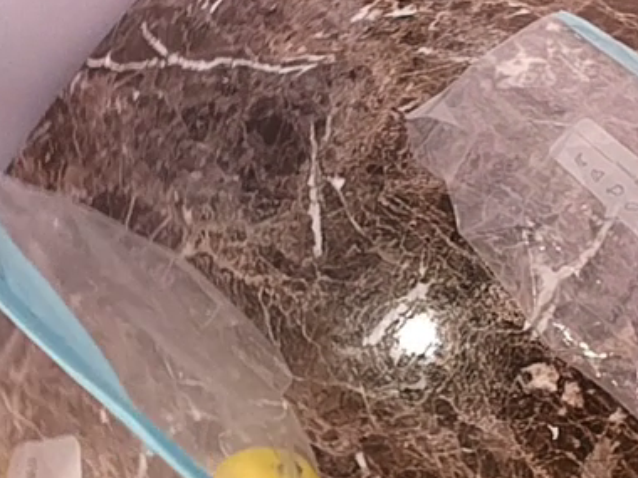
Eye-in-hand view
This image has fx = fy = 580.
**Depth estimate for the spot at [329, 368], please. Answer in a sentence.**
The range from the camera to the spot at [329, 368] is 256 millimetres.

**How far apart, point to point, are the spot at [462, 185] and the spot at [267, 119]? Answer in a sentence.**
In the real scene, the spot at [462, 185] and the spot at [267, 119] are separated by 135 millimetres, point to point.

**So how far is the spot at [402, 317] from the spot at [507, 218]? Answer in a sentence.**
A straight line from the spot at [402, 317] to the spot at [507, 218] would be 65 millimetres long.

**How far does the spot at [267, 119] lie from the point of view of this shot? Answer in a sentence.**
In camera coordinates, the spot at [267, 119] has a depth of 345 millimetres.

**Estimate the distance from the camera to the spot at [291, 57]. Answer in a sentence.**
The distance from the camera to the spot at [291, 57] comes out to 362 millimetres.

